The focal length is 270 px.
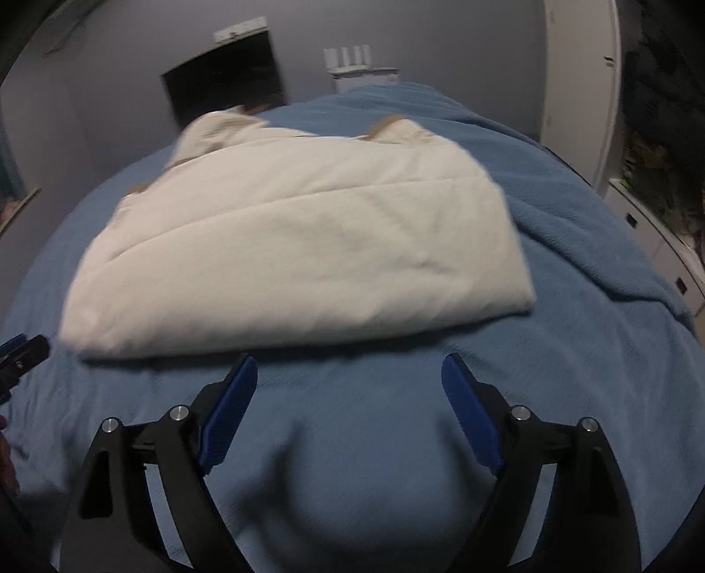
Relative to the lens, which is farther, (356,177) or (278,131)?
(278,131)

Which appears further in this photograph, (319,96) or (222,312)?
(319,96)

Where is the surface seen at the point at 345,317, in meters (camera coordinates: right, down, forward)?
(-0.005, 0.019, 0.172)

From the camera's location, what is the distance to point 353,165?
0.211 meters

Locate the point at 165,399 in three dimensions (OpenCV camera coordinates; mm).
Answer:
(-166, 99, 183)

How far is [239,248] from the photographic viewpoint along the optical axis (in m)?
0.182

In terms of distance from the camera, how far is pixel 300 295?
7.08 inches

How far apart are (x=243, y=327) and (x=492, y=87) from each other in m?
2.105

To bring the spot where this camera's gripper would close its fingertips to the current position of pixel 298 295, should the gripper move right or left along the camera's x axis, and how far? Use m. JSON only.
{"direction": "left", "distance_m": 0.037}

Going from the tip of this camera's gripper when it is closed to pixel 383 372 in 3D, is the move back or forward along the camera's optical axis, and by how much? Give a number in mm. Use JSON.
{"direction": "forward", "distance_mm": 50}

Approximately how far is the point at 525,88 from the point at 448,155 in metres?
2.091

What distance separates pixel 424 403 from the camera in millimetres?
160

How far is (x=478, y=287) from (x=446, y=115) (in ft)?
1.292

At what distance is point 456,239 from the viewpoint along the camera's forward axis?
0.595 feet

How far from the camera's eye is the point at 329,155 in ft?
0.728

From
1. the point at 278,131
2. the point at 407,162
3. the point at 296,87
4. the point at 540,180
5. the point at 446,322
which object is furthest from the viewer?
the point at 296,87

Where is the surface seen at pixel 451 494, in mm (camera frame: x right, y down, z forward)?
(57, 120, 116)

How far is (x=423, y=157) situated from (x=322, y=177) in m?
0.093

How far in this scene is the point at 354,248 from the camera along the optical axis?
18.3 cm

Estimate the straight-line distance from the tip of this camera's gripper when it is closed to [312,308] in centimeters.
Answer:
5.9

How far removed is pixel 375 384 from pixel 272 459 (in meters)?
0.086

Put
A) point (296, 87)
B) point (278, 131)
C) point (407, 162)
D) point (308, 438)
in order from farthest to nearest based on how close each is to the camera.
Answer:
point (296, 87), point (278, 131), point (407, 162), point (308, 438)

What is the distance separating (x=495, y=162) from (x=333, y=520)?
0.399m

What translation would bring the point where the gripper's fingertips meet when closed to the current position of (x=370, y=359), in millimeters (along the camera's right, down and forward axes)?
(12, 14, 58)

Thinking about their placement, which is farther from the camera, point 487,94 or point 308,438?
point 487,94

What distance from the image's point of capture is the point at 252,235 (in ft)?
0.602

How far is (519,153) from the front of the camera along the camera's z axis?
29.3 cm
